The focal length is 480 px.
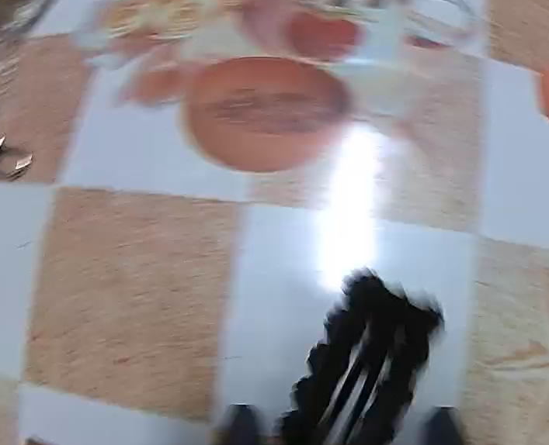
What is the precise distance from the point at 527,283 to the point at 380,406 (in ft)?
0.19

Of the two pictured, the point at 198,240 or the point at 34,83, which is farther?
the point at 34,83

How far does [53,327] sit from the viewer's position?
13.5cm

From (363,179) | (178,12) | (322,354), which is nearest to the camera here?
(322,354)

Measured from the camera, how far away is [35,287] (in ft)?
0.46

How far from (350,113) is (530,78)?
64mm

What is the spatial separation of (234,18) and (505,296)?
12.7 centimetres

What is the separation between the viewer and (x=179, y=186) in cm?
14.2

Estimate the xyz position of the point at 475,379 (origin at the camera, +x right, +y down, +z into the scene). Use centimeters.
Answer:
(5.5, 4.2, 11.7)

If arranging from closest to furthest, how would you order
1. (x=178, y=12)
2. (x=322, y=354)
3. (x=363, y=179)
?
(x=322, y=354) < (x=363, y=179) < (x=178, y=12)

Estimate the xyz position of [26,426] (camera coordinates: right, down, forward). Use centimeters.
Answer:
(-8.2, 6.1, 12.8)

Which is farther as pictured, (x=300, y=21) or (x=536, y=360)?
(x=300, y=21)

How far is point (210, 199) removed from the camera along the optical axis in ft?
0.46

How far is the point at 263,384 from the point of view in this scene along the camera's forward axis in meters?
0.12

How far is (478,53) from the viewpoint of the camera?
5.70 inches

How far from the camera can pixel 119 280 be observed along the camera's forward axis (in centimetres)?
13.7

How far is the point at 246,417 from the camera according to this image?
0.362ft

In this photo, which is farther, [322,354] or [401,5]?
[401,5]

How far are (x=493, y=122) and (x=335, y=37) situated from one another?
5.8cm

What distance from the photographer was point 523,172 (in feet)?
0.43

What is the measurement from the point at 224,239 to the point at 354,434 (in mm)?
64

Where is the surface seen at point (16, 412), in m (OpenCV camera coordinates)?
(-0.086, 0.056, 0.130)
